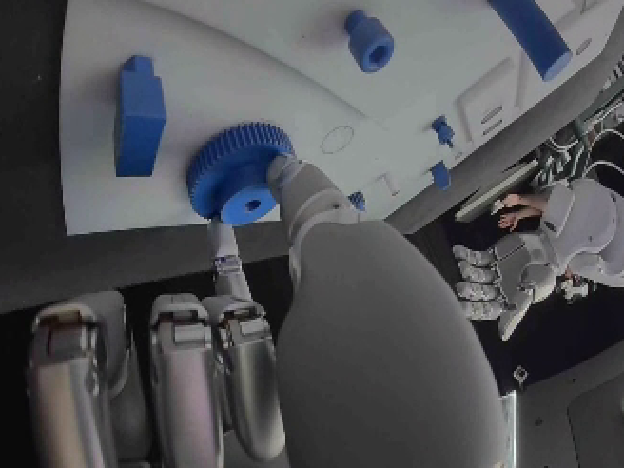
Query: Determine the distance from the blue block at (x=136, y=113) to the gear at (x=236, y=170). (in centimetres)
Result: 6.6 cm.
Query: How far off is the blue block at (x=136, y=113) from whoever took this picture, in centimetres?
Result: 5.7 cm.
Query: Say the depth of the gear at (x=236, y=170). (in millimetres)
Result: 121 mm.
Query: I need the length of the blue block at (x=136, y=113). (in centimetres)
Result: 3.2 cm.
